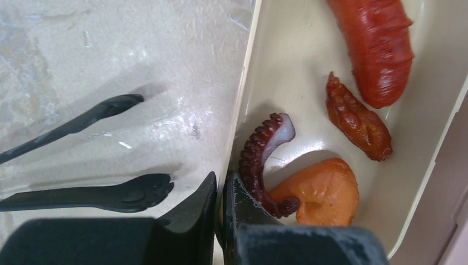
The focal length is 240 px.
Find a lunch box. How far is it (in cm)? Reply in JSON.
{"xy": [287, 61], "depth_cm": 14.2}
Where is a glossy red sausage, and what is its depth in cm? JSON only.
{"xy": [381, 49], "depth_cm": 11.4}
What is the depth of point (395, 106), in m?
0.147
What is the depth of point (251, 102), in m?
0.147
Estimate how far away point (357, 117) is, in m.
0.132
